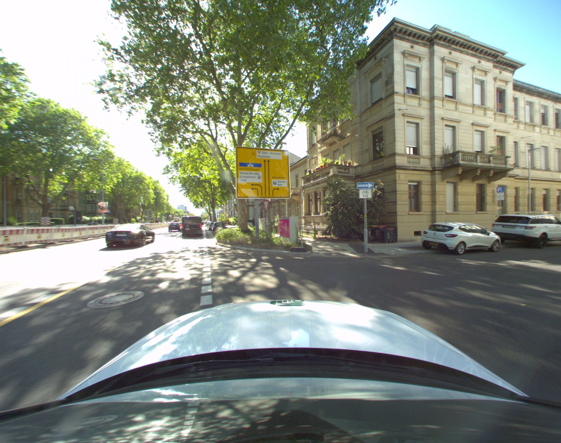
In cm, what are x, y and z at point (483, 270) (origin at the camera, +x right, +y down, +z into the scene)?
(603, 152, 637)

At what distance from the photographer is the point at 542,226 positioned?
11.4 meters

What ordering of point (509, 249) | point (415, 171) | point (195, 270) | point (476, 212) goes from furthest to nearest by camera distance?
point (476, 212) → point (415, 171) → point (509, 249) → point (195, 270)

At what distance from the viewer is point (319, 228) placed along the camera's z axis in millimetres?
17631

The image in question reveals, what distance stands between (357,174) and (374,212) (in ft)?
16.1

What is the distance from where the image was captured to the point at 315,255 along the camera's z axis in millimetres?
9785

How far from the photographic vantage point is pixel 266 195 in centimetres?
1304

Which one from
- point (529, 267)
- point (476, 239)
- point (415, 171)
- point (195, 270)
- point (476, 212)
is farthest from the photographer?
point (476, 212)

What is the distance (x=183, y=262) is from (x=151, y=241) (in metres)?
10.2

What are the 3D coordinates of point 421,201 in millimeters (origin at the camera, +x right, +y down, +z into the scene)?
(9202, -1255, 14137)

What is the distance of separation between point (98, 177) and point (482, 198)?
54.1 meters

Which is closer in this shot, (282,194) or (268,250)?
(268,250)

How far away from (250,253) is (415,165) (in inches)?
476

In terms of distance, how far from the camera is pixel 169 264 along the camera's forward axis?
294 inches

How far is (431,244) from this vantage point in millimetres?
10434

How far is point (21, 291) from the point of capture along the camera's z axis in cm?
455

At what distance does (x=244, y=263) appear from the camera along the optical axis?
755cm

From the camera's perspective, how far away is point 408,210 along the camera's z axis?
540 inches

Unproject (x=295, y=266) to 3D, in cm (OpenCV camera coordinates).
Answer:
(36, 152, 695)

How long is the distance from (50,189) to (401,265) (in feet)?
199

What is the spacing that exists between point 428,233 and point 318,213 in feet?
30.1

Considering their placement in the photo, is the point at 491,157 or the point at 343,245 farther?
the point at 491,157

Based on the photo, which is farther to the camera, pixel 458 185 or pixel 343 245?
pixel 458 185
